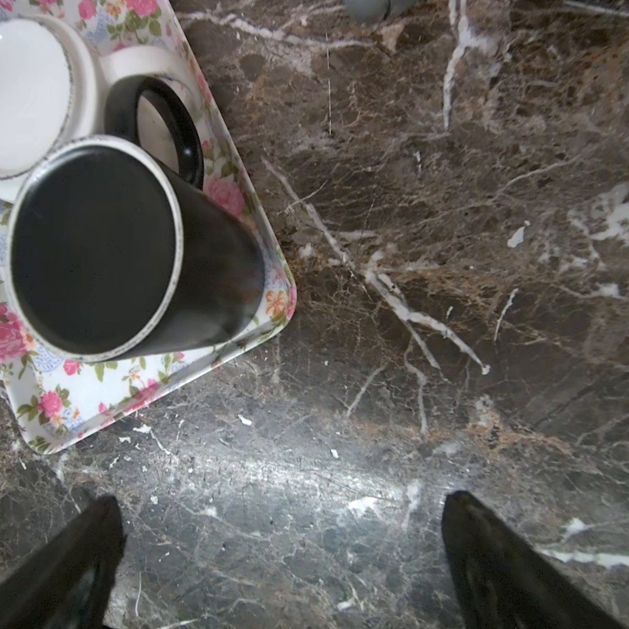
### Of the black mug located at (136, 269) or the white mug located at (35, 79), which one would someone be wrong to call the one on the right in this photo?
The white mug.

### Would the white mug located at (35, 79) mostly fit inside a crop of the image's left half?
Yes.

